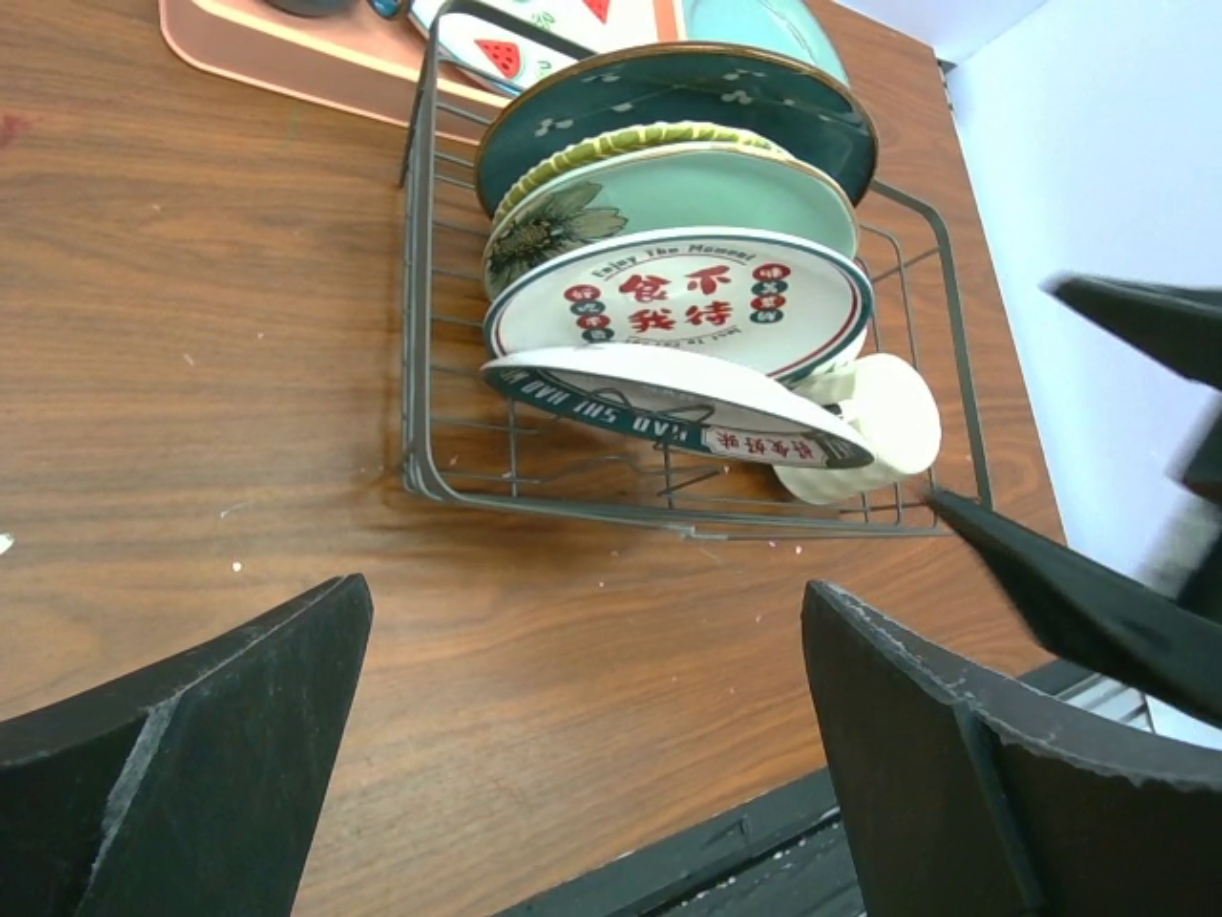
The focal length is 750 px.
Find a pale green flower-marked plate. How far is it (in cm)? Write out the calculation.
Pixel: (676, 186)
Endpoints: (494, 231), (843, 191)
Apparent size = √((843 − 494)² + (231 − 191)²) = 351 px
Actual size ≈ 16.2 cm
Distance = focal length × actual size ÷ apparent size = 750 × 16.2 ÷ 351 = 34.6 cm
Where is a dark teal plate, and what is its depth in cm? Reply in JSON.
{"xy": [770, 94], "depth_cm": 34.7}
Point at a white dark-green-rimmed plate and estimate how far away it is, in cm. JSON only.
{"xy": [774, 304], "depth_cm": 39.8}
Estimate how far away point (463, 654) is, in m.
0.40
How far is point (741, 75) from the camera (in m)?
0.33
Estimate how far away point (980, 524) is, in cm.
25.1
